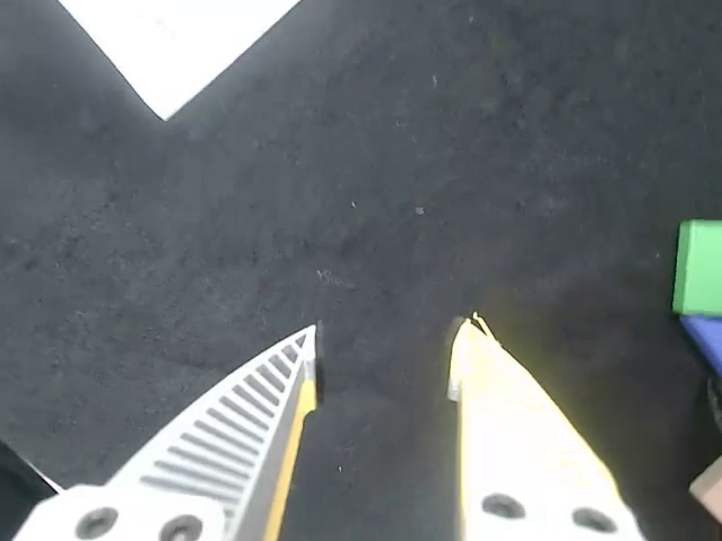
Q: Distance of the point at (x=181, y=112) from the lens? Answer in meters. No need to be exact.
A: 0.21 m, roughly.
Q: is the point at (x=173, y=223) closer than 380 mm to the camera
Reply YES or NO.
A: YES
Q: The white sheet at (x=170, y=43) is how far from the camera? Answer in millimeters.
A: 210 mm.
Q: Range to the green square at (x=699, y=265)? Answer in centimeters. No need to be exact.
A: The depth is 21 cm.
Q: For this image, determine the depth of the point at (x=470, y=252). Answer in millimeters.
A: Approximately 217 mm.
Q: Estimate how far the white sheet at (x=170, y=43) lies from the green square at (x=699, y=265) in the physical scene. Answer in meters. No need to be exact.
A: 0.23 m or so.
